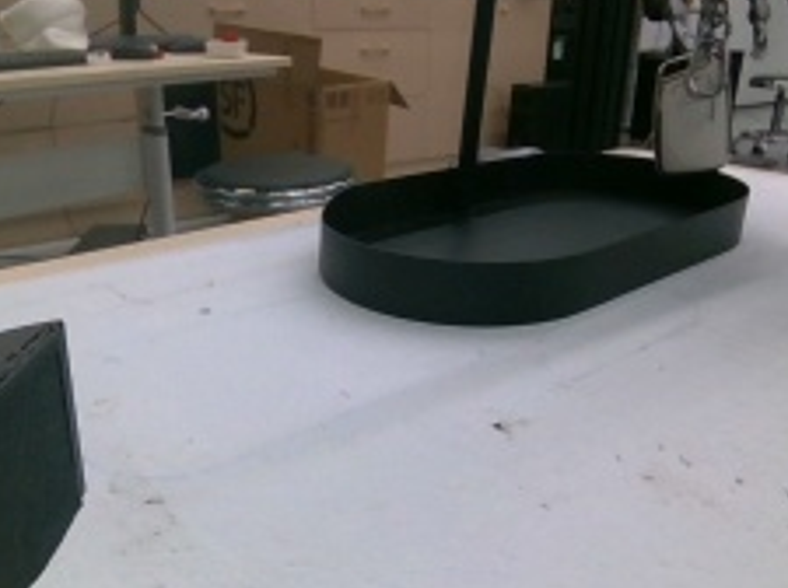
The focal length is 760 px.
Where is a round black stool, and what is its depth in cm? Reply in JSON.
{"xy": [285, 183], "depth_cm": 137.6}
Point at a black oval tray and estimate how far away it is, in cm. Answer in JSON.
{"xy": [506, 243], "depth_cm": 44.9}
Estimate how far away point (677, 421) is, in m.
0.26
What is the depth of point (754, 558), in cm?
20.0
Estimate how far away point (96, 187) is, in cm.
196.2
